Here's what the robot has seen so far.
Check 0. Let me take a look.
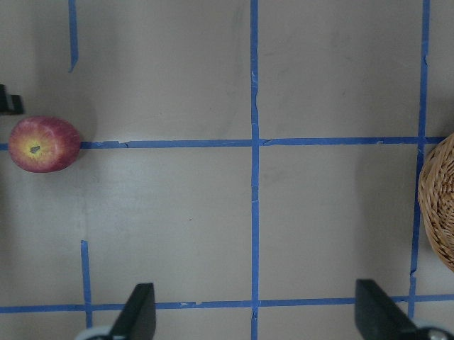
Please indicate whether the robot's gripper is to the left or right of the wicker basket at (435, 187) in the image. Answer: Left.
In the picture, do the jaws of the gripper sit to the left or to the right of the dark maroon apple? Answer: Right.
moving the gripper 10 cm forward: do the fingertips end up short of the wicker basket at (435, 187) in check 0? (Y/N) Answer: Y.
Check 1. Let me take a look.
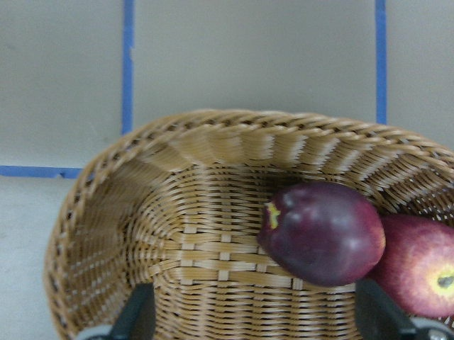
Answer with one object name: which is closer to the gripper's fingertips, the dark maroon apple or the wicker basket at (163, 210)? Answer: The dark maroon apple.
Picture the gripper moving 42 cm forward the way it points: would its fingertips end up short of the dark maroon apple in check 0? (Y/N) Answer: N.
